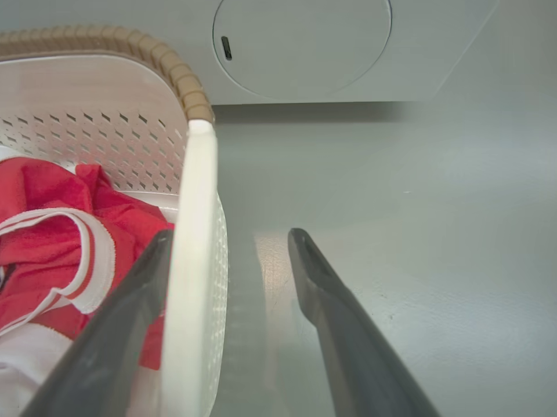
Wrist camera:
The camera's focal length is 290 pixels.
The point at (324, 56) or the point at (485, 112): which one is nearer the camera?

point at (324, 56)

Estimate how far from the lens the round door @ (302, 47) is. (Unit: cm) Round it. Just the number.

20

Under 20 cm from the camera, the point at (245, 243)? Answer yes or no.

No

